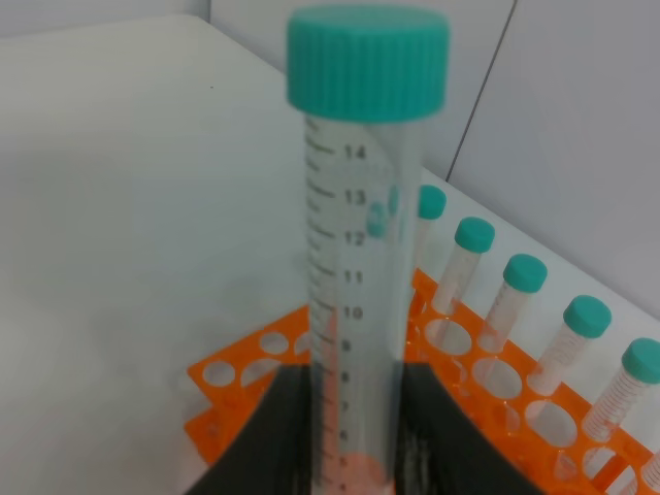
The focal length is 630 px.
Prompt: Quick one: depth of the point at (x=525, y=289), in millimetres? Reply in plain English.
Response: Seen from the camera, the point at (x=525, y=289) lies at a depth of 330 millimetres.

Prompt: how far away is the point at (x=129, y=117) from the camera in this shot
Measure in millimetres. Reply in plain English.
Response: The point at (x=129, y=117) sits 579 millimetres from the camera.

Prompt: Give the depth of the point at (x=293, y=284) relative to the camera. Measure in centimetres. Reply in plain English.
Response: The point at (x=293, y=284) sits 47 centimetres from the camera.

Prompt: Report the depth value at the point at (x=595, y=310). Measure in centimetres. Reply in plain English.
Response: The distance from the camera to the point at (x=595, y=310) is 32 centimetres.

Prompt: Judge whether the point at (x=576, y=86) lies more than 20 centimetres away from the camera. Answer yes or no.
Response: Yes.

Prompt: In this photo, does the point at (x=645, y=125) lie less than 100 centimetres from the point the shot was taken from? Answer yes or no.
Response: Yes.

